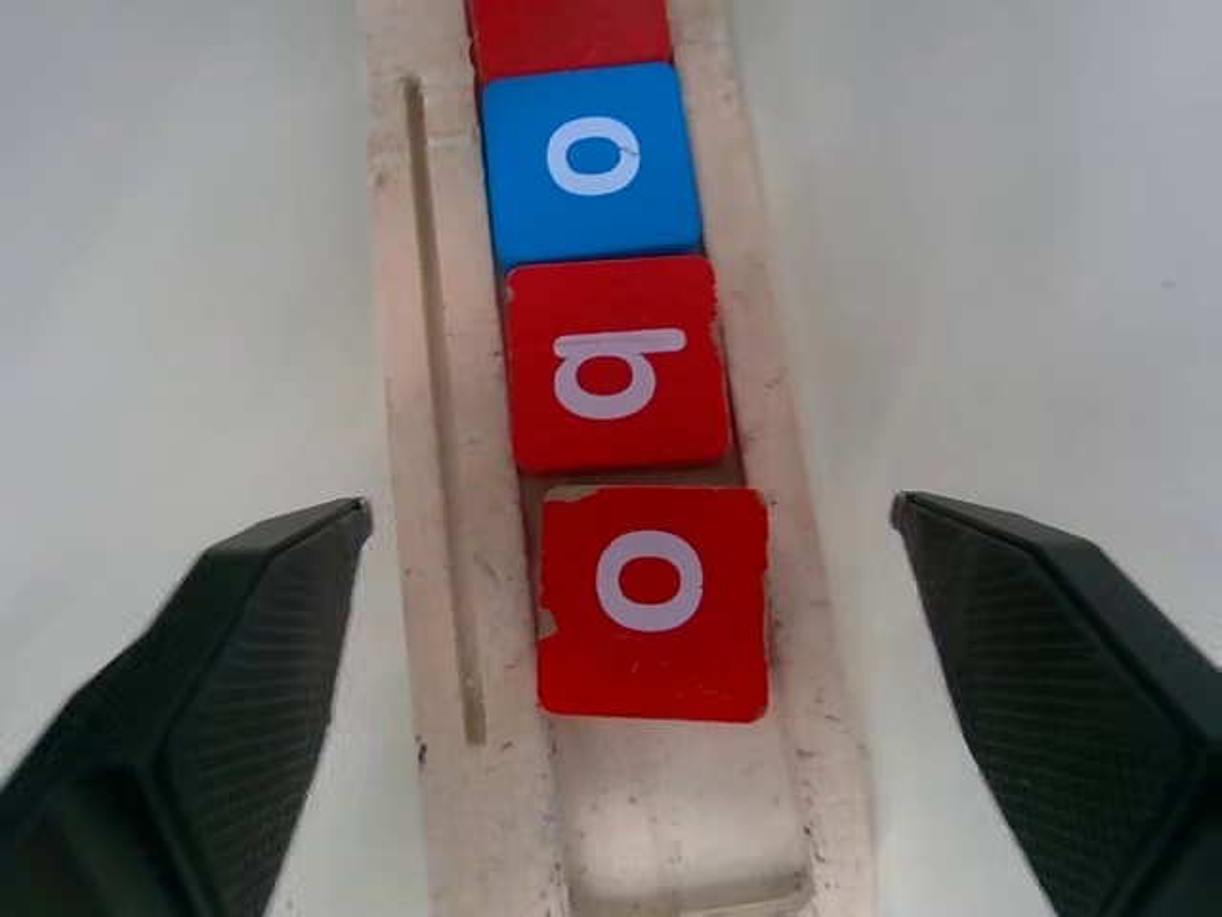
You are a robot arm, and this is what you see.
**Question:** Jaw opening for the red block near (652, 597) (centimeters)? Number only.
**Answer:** 2.9

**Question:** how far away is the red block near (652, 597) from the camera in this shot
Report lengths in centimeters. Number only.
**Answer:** 9.8

